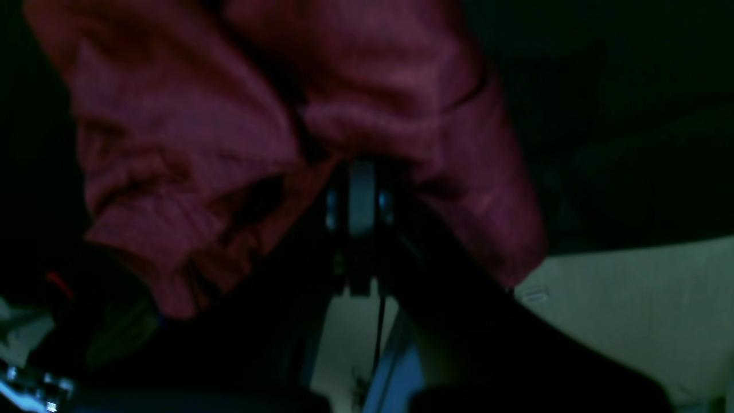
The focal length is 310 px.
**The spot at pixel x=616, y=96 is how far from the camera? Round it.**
~10cm.

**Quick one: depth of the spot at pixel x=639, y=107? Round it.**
~10cm.

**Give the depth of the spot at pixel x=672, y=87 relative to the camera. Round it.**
~9cm.

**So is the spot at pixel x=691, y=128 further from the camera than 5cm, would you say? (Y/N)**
Y.

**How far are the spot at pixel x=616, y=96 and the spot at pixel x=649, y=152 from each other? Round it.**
~2cm.

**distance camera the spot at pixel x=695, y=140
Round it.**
~10cm.

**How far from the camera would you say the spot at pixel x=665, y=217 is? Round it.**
~11cm.

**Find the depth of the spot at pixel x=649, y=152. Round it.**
~10cm.

